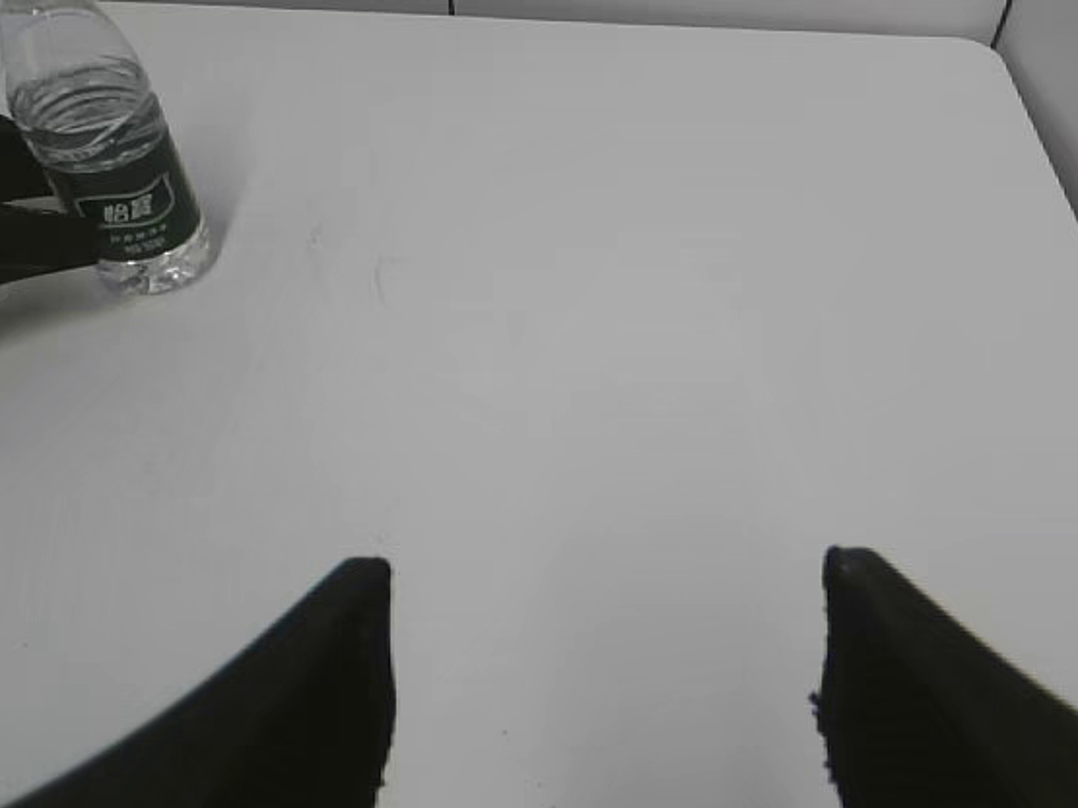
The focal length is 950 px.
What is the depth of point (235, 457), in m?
0.43
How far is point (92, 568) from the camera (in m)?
0.40
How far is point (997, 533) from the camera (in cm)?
42.5
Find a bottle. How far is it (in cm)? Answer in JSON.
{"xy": [119, 160], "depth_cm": 42.5}
